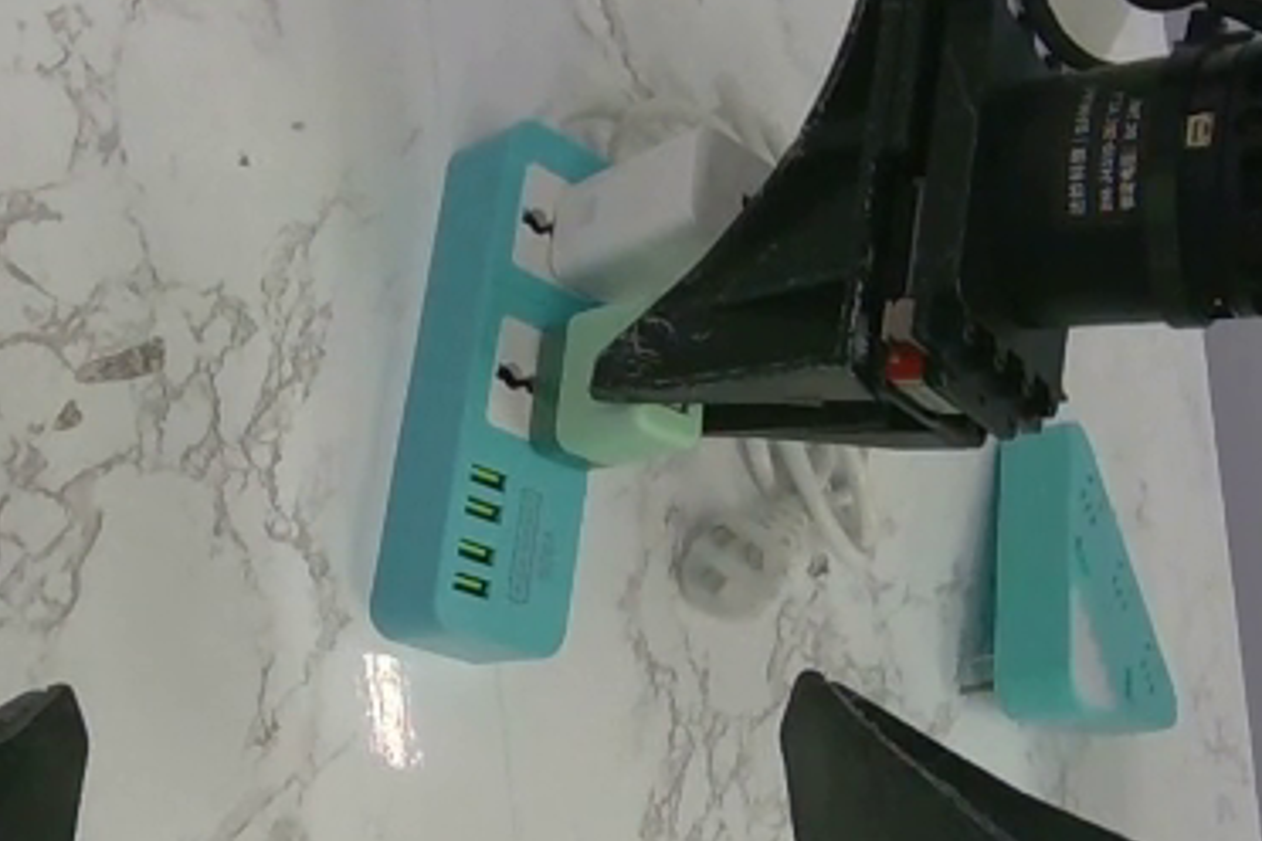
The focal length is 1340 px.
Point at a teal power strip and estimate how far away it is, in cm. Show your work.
Location: (473, 584)
Opposite edges: (461, 659), (549, 131)
Size in the image = √((549 − 461)² + (659 − 131)²) = 535 px
True size ≈ 16.1 cm
Distance = focal length × true size ÷ size in the image = 1340 × 16.1 ÷ 535 = 40.3 cm
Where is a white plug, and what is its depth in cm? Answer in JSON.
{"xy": [646, 218], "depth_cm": 36.7}
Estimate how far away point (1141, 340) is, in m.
0.68
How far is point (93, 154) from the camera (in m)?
0.34
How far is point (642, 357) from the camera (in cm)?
34.5
